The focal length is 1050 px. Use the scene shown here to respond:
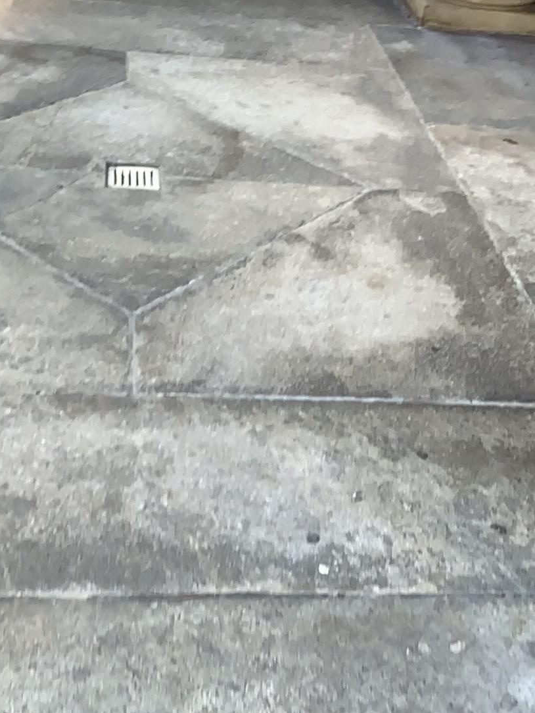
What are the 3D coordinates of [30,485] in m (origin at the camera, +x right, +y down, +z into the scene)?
(-0.42, 0.23, 1.89)

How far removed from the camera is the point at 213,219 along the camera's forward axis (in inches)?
108

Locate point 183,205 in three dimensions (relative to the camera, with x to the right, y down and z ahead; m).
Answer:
(-0.23, -0.41, 2.80)

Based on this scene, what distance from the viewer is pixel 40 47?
3.63 meters

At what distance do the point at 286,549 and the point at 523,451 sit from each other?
0.58 metres

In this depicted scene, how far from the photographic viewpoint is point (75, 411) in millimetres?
2067

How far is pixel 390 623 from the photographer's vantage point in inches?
68.3

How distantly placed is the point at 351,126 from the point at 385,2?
56.6 inches

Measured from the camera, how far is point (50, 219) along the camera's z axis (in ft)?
8.68

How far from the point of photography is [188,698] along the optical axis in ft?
5.19

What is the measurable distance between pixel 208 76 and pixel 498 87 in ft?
3.62

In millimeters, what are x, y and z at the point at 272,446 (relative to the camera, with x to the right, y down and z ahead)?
(9, 173, 2060)

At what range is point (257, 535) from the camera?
186cm

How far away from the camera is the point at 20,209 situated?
2.67 m

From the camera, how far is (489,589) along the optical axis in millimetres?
1817
